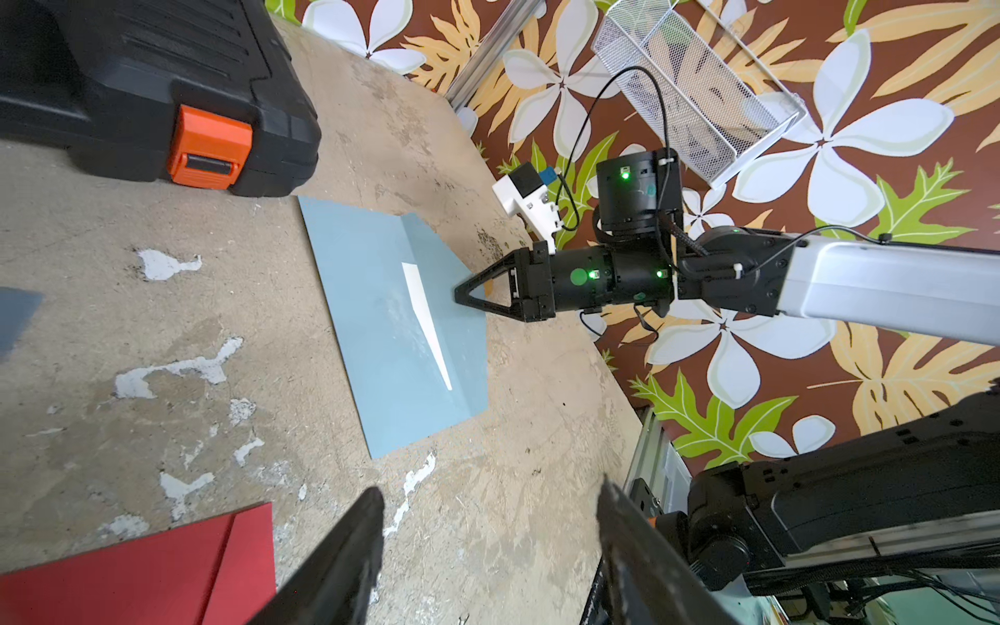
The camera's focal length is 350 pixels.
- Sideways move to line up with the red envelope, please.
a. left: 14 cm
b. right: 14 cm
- a.
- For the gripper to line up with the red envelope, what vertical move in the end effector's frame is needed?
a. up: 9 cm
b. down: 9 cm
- b.
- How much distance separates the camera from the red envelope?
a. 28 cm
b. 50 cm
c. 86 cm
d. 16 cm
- d.
